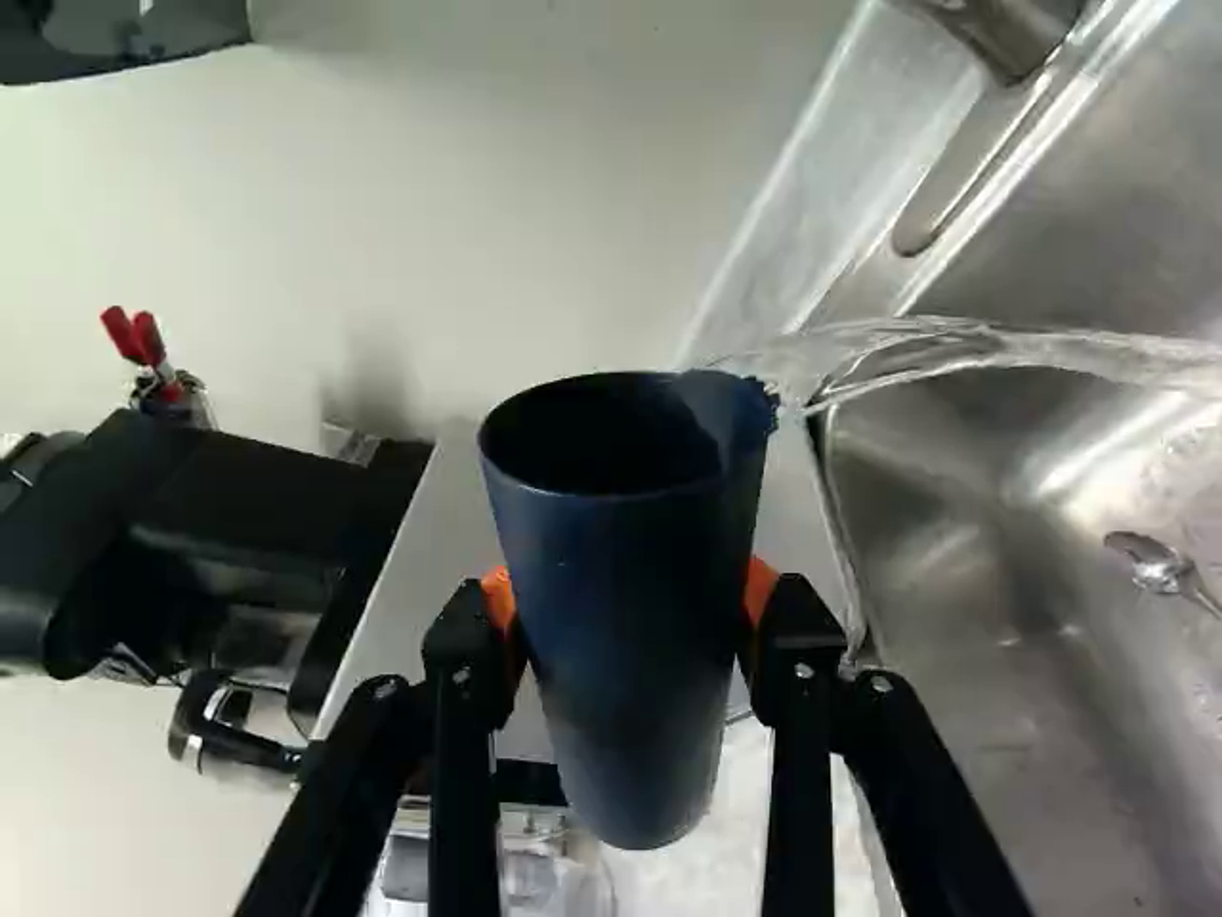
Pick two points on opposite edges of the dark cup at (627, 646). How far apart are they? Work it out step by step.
Real size ≈ 15.9 cm
Endpoints: (627, 373), (627, 847)
Size in pixels = 847 − 373 = 474 px
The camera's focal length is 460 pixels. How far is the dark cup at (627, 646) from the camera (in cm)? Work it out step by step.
Distance from the camera = focal length × real size ÷ size in pixels = 460 × 15.9 ÷ 474 = 15.4 cm
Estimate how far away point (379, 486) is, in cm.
48.9
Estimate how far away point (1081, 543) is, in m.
0.345
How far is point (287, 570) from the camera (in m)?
0.419
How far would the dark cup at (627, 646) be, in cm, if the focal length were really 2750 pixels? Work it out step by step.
Distance from the camera = focal length × real size ÷ size in pixels = 2750 × 15.9 ÷ 474 = 92.2 cm
